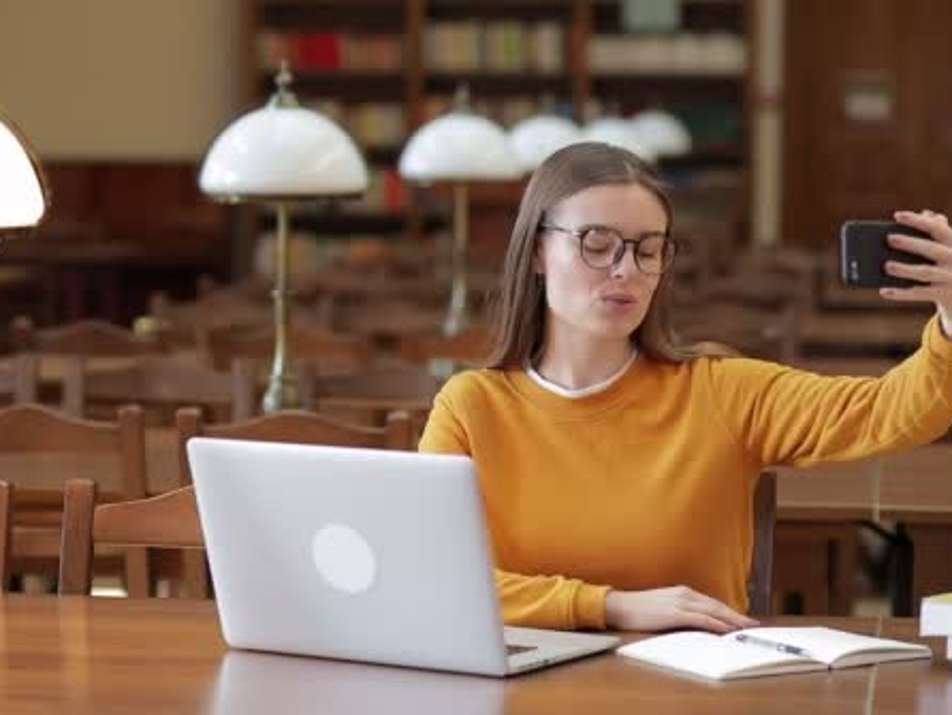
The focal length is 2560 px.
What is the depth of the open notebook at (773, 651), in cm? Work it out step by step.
Opposite edges: (632, 659), (918, 645)
True size ≈ 28.5 cm
Apparent size = √((918 − 632)² + (659 − 645)²) = 286 px
Distance = focal length × true size ÷ apparent size = 2560 × 28.5 ÷ 286 = 255.1 cm
